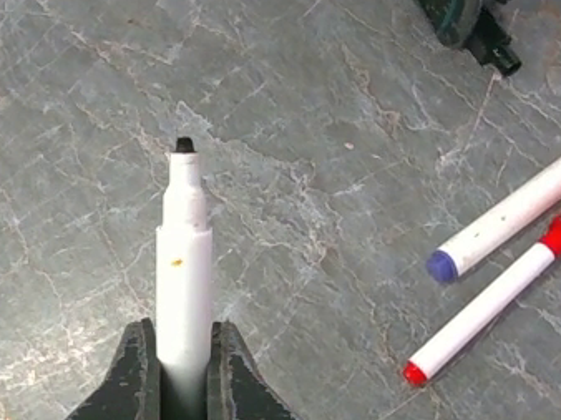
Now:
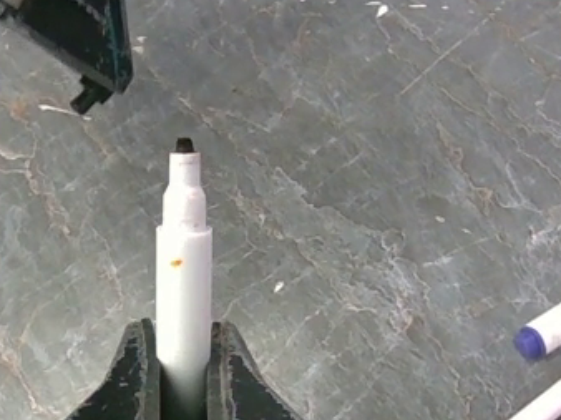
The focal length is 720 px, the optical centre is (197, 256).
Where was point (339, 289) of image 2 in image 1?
[251, 225]
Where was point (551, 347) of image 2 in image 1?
[463, 269]
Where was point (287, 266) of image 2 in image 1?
hidden
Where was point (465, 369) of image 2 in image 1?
[380, 297]
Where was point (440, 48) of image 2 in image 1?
out of view
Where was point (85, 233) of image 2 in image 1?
out of view
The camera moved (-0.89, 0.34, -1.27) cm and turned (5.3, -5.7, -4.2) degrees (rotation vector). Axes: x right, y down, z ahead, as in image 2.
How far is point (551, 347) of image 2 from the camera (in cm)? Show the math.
In image 1: (463, 269)
Lens distortion: small
Corrected for the turn = (463, 269) rotated by (-5.3, 5.7, 4.2) degrees = (546, 361)
Parallax in y = 361 - 347 = 14 px
Pixels from centre = 361 - 256 = 105 px
Depth = (focal length * move down - pixels from centre * move ahead) / parallax = (720 * 0.34 - 105 * (-1.27)) / 14 = (244.8 - (-133.35)) / 14 = 378.15 / 14 = 27.0 cm
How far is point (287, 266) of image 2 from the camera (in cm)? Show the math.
In image 1: hidden, so can't triangulate
Depth: about 31.5 cm
